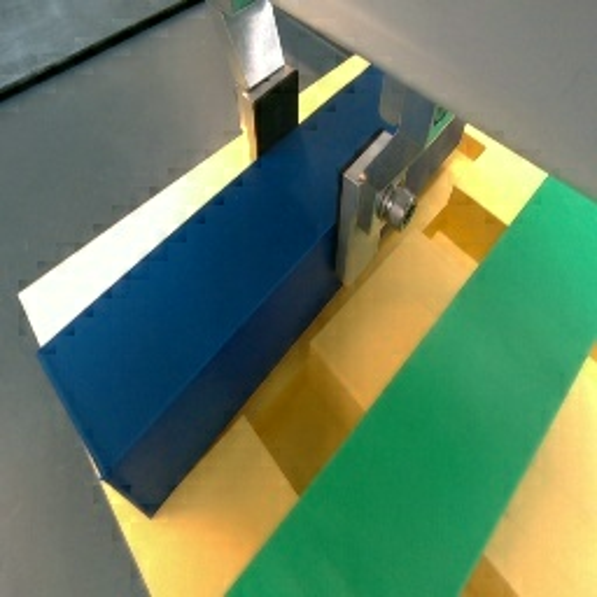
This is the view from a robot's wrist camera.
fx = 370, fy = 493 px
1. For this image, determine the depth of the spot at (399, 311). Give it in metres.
0.150 metres.
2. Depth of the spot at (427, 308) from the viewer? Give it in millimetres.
150 millimetres.
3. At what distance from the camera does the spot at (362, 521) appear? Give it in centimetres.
9.0 centimetres.
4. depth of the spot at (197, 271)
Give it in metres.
0.112 metres.
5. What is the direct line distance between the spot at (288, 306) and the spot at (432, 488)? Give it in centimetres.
5.8 centimetres.
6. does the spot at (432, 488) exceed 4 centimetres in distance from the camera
Yep.
